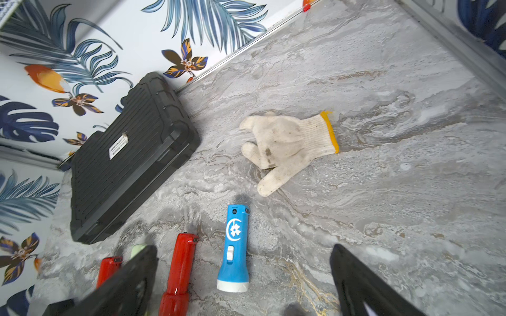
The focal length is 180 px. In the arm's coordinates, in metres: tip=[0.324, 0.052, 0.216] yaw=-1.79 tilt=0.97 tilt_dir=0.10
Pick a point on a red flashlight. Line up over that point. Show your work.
Red flashlight: pixel (176, 296)
Where the gripper would land: (303, 247)
Error right in the image ~ -0.212 m
Error up in the image ~ -0.071 m
Image right, in the arm's axes = (cos(yaw), sin(yaw)) = (cos(-1.79), sin(-1.79)) = (-0.217, -0.976)
Image up, in the arm's axes = (-sin(yaw), cos(yaw)) = (0.976, -0.217)
Move = error right * image right + error up * image up = -0.212 * (-0.217, -0.976) + (-0.071) * (0.976, -0.217) = (-0.023, 0.222) m
Target = tip + move = (0.324, 0.052) + (-0.023, 0.222) = (0.301, 0.274) m
Length of the move = sqrt((-0.023)**2 + 0.222**2) = 0.223 m
Lined up before the move (within 0.02 m)? 0.223 >= 0.02, so no
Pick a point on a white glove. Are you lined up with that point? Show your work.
White glove: pixel (294, 141)
Where the gripper would land: (303, 247)
Error right in the image ~ 0.007 m (as if seen from straight overhead; perspective puts the point's pixel left of the landing spot)
Error up in the image ~ 0.157 m
Image right, in the arm's axes = (cos(yaw), sin(yaw)) = (cos(-1.79), sin(-1.79)) = (-0.217, -0.976)
Image up, in the arm's axes = (-sin(yaw), cos(yaw)) = (0.976, -0.217)
Move = error right * image right + error up * image up = 0.007 * (-0.217, -0.976) + 0.157 * (0.976, -0.217) = (0.152, -0.041) m
Target = tip + move = (0.324, 0.052) + (0.152, -0.041) = (0.476, 0.011) m
Length of the move = sqrt(0.152**2 + (-0.041)**2) = 0.157 m
Lined up (within 0.02 m)? 0.157 >= 0.02, so no
